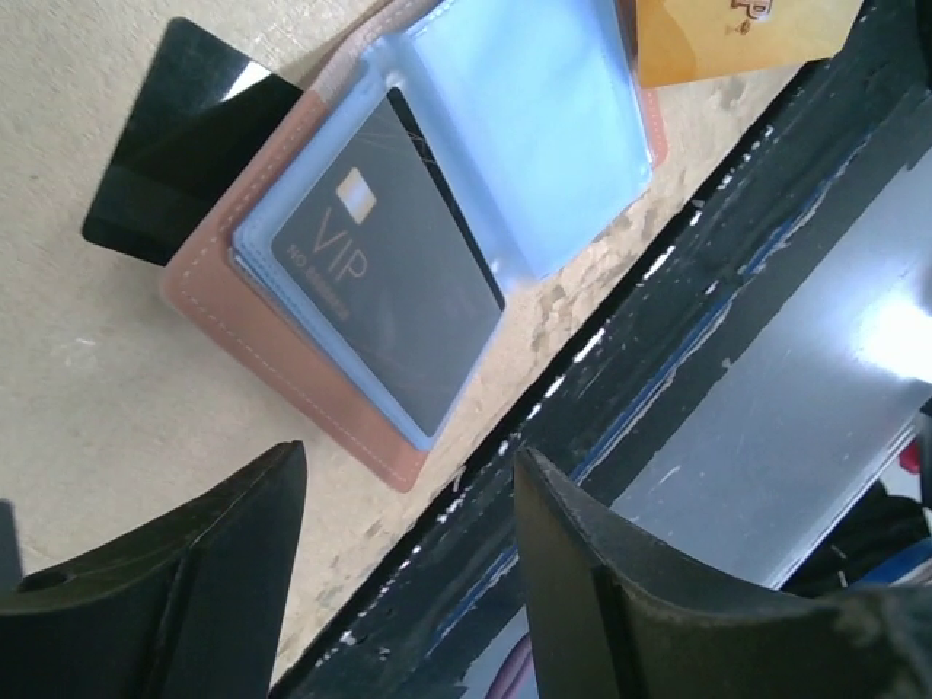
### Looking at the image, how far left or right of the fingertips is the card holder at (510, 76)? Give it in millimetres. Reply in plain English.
Roughly 27 millimeters to the right for the card holder at (510, 76).

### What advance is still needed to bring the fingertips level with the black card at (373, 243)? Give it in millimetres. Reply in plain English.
Close to 42 millimeters.

